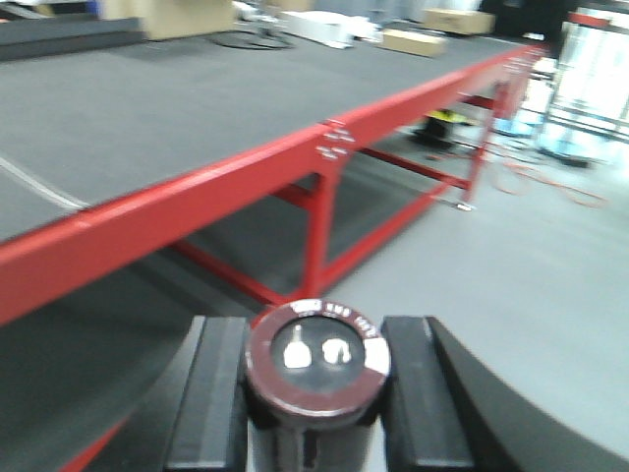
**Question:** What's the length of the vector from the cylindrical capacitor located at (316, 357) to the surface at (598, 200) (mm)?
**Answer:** 2922 mm.

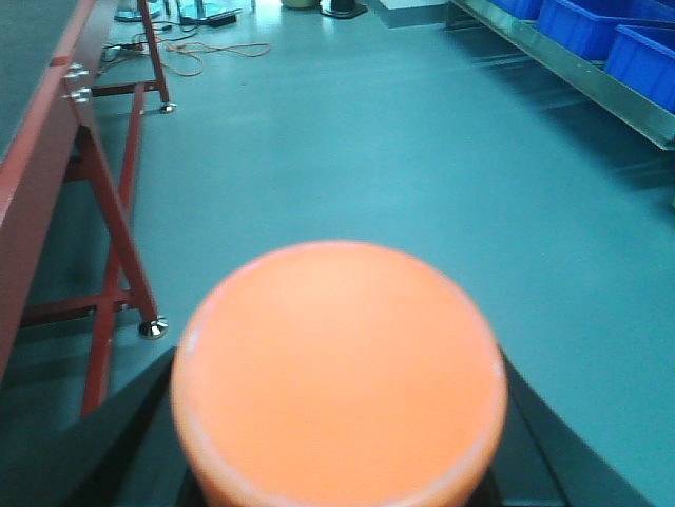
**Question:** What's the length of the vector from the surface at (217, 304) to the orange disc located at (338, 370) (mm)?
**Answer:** 25 mm.

